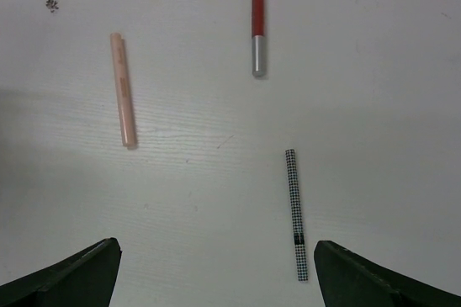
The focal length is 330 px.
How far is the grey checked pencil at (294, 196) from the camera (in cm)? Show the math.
Real size ≈ 12.6 cm
Edges: (290, 150), (303, 280)
Apparent size = √((303 - 290)² + (280 - 150)²) = 131 px
Distance = focal length × real size / apparent size = 330 × 12.6 / 131 = 31.7 cm
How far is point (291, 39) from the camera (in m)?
0.346
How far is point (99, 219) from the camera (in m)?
0.350
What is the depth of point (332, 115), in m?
0.331
